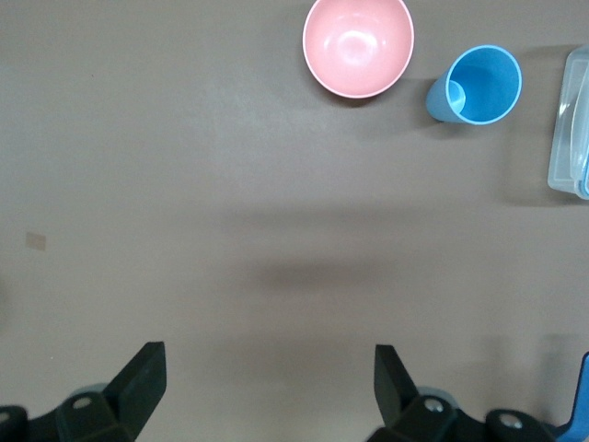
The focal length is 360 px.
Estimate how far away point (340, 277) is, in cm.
53.8
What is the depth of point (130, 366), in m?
0.13
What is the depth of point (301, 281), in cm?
53.9
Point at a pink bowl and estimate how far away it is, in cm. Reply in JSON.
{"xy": [356, 40], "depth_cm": 46.4}
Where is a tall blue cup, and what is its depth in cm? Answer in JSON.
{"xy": [477, 91], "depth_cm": 45.8}
